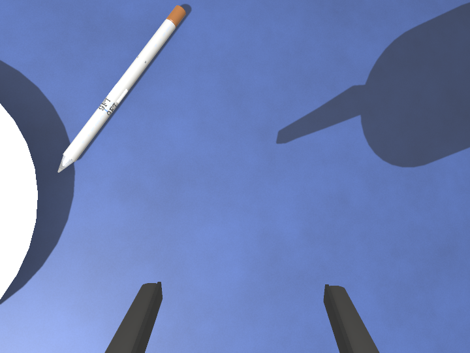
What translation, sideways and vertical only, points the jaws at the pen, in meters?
The move is 0.084 m to the left and 0.058 m up.
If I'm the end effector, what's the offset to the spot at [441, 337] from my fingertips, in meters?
About 0.150 m to the right, 0.120 m down and 0.101 m forward.
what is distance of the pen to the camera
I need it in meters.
The camera is 0.233 m from the pen.
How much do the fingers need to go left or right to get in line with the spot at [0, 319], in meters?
About 0.150 m to the left.
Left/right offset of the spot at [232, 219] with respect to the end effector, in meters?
0.008 m to the left to line up with the spot at [232, 219].
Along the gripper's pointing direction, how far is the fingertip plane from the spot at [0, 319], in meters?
About 0.064 m, forward only.
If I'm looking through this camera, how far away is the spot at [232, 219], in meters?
That's 0.242 m.
